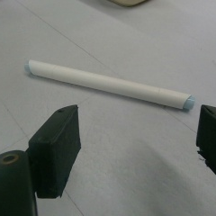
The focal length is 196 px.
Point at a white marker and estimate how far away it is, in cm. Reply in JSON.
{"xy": [108, 84], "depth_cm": 16.1}
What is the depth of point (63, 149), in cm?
7.4
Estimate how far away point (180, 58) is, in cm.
20.1
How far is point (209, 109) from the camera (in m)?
0.091
